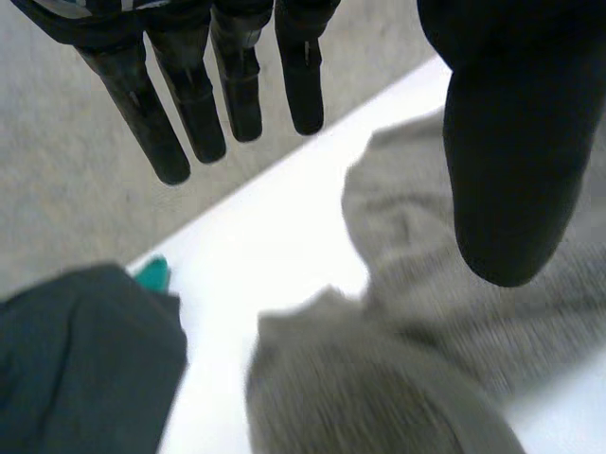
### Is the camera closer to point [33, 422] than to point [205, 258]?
yes

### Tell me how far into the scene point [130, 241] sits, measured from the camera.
Estimated at 67.8 cm.

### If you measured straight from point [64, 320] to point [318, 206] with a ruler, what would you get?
~30.0 cm

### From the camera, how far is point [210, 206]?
Its depth is about 72.4 cm.

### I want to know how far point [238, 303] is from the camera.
I'd say 38.7 cm.

